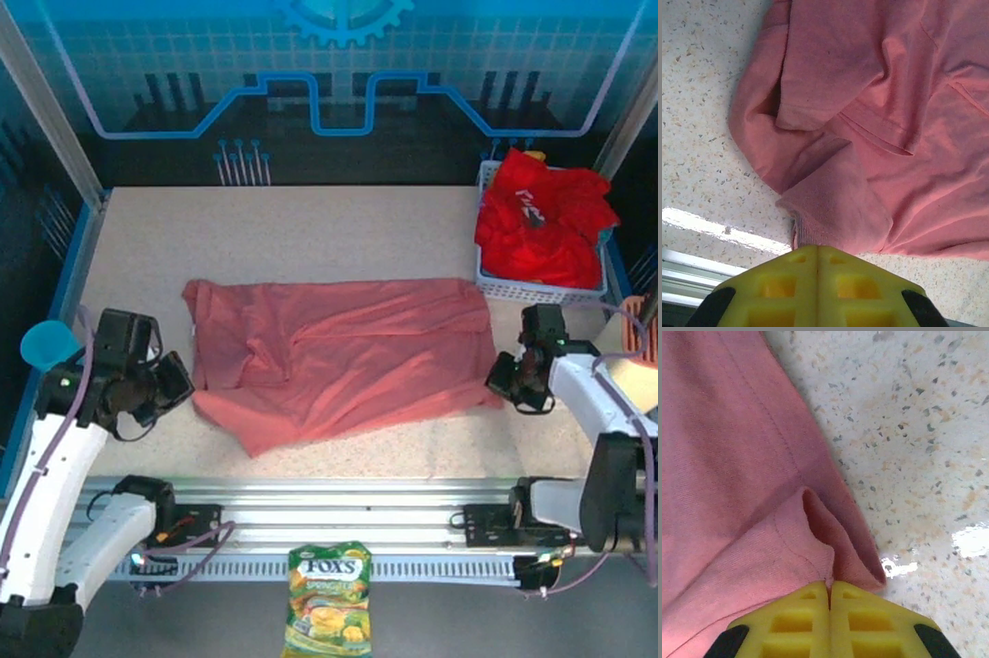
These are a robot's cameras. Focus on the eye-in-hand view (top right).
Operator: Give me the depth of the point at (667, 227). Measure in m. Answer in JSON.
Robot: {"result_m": 0.221}
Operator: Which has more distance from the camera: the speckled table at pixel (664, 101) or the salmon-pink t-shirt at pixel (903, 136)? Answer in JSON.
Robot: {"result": "salmon-pink t-shirt"}
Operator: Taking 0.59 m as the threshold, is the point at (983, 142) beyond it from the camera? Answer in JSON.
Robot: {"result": false}
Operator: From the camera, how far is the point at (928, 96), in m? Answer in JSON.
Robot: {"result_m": 0.289}
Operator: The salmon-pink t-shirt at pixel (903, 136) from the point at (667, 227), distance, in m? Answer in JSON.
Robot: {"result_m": 0.244}
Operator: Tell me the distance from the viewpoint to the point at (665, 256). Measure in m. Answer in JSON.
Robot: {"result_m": 0.225}
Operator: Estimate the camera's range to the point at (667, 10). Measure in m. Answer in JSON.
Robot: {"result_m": 0.192}
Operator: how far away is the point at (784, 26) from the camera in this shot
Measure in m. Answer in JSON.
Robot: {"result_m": 0.213}
